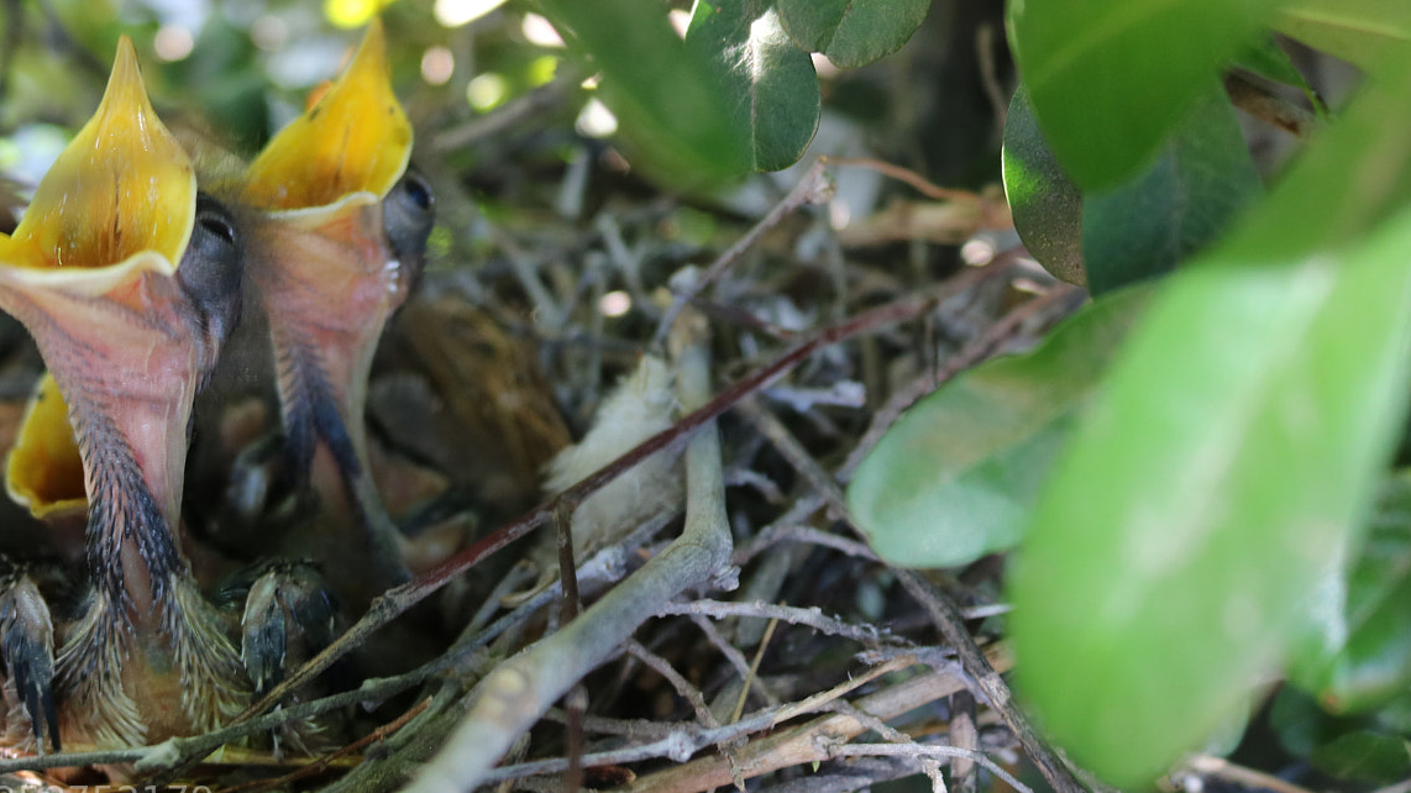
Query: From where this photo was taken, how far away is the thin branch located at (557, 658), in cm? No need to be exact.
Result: 15 cm
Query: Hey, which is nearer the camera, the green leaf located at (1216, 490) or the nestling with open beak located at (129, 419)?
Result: the green leaf
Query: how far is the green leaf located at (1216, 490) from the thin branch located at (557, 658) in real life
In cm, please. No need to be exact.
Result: 6 cm
